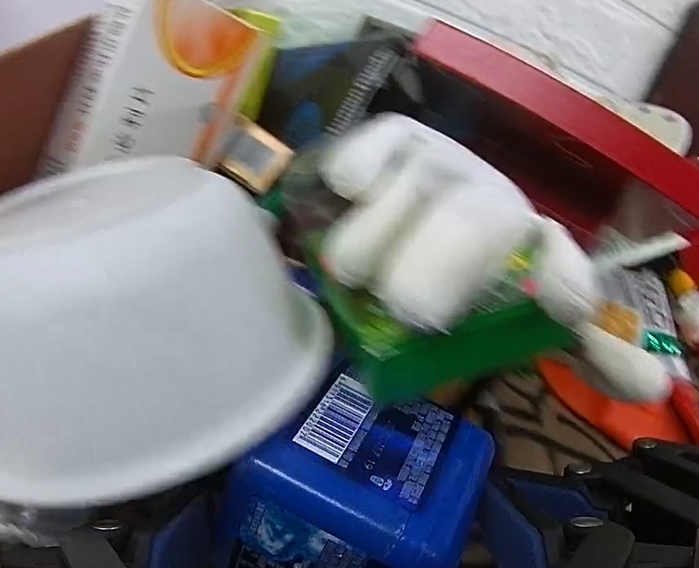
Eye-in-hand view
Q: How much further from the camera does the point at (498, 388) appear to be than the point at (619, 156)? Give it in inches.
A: About 2.0 in.
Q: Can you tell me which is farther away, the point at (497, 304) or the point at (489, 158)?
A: The point at (489, 158).
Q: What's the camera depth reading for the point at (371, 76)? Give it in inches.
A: About 9.7 in.
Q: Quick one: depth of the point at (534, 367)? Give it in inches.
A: About 11.5 in.
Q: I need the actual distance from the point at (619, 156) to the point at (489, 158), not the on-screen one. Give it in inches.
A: About 2.5 in.
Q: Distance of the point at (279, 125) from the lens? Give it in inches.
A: About 11.1 in.
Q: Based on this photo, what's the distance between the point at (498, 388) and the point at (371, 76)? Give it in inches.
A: About 5.8 in.
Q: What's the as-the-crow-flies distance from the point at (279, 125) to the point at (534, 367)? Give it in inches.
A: About 6.7 in.
